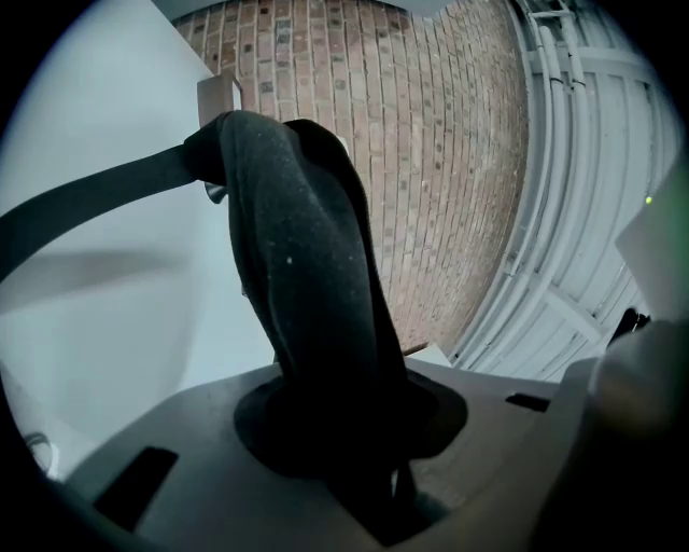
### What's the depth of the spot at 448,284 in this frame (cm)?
The distance from the camera to the spot at 448,284 is 103.4 centimetres.

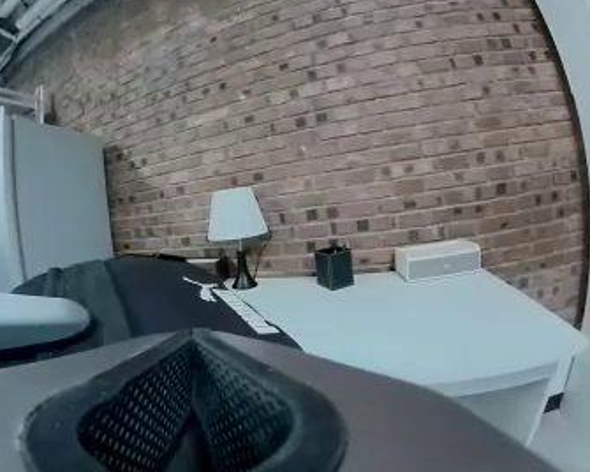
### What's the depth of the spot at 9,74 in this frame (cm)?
The distance from the camera to the spot at 9,74 is 112.1 centimetres.

